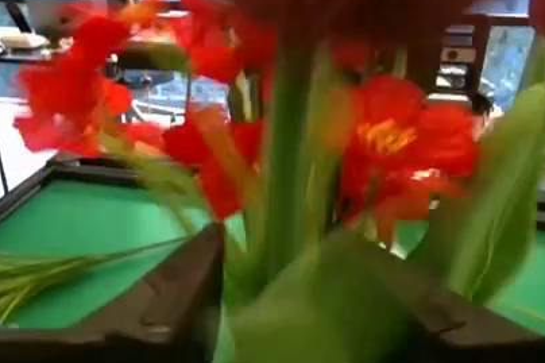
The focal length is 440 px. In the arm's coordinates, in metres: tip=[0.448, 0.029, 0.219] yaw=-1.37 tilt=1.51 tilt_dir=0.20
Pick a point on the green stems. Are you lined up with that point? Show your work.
Green stems: pixel (283, 188)
Going straight down, the gripper lands at: (278, 242)
Gap right in the image ≈ 0.000 m
Gap up in the image ≈ -0.001 m
Image right, in the arm's axes = (cos(yaw), sin(yaw)) = (cos(-1.37), sin(-1.37)) = (0.199, -0.980)
Image up, in the arm's axes = (-sin(yaw), cos(yaw)) = (0.980, 0.199)
Move = gap right · image right + gap up · image up = 0.000 · (0.199, -0.980) + (-0.001) · (0.980, 0.199) = (-0.001, 0.000) m
New position = tip + move = (0.448, 0.029) + (-0.001, 0.000) = (0.447, 0.029) m
Distance to move = √((-0.001)² + 0.000²) = 0.001 m
Lined up (within 0.02 m)? 0.001 < 0.02, so yes
